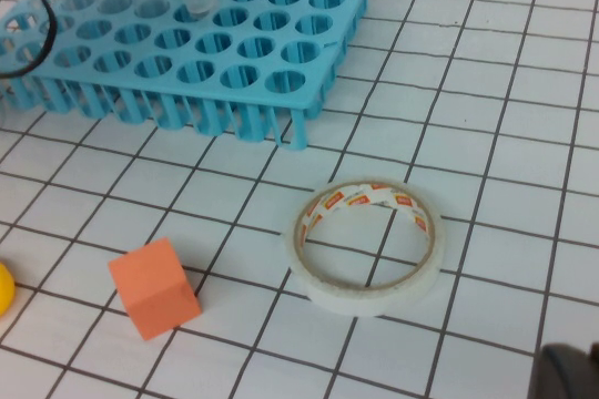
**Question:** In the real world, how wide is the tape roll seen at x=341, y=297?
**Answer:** 3.6in

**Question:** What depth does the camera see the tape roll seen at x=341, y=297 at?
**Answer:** 14.6in

